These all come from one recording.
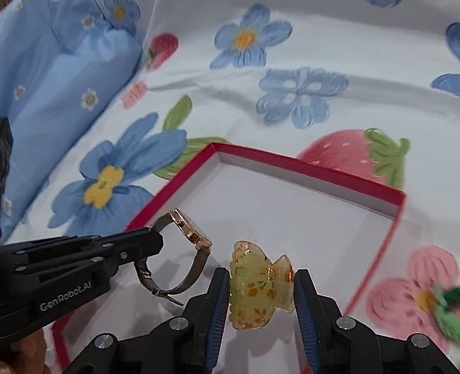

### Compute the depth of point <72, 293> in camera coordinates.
Around 9.8cm.

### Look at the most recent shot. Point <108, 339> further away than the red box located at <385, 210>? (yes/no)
No.

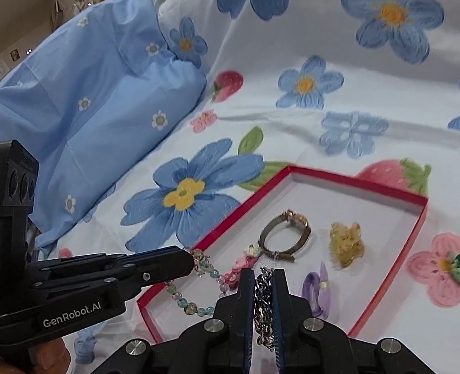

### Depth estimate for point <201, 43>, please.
Around 62.5cm.

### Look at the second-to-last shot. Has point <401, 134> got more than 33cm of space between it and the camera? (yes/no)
No.

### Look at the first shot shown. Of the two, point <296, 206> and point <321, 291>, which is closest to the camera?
Point <321, 291>.

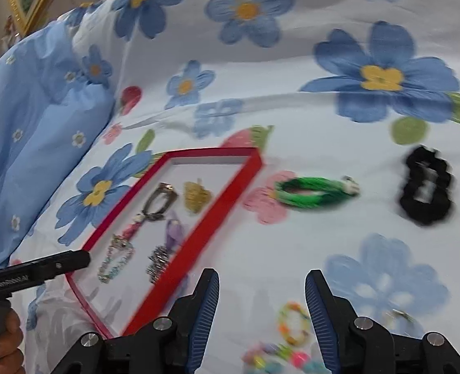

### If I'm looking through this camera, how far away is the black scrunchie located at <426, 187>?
Around 18.6cm.

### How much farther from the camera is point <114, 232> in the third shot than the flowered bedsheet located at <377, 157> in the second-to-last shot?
7.0cm.

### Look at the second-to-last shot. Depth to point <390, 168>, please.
Around 28.3cm.

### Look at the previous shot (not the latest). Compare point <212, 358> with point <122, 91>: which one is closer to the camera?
Point <212, 358>.

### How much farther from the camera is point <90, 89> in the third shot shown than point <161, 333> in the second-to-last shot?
47.3cm.

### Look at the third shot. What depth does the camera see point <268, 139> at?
Around 36.4cm.

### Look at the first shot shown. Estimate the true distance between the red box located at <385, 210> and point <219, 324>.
Around 14.4cm.

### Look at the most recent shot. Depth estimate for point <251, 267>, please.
Around 22.7cm.

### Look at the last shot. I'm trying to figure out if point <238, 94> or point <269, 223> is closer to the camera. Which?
Point <269, 223>.

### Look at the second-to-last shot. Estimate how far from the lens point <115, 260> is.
Around 17.2cm.

